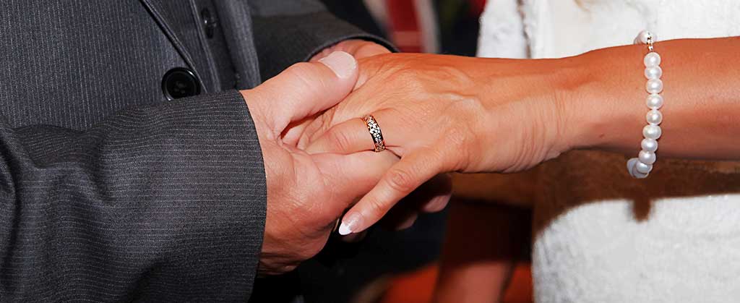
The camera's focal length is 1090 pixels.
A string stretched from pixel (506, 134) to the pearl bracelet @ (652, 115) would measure 6.6 centimeters.
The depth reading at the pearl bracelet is 48.6 centimeters.
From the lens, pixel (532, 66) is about 52.1 centimeters away.
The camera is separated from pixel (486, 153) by 50.8 centimeters.
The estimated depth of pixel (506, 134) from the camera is 50.6 centimeters.
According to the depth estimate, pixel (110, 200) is 46.6 centimeters from the camera.
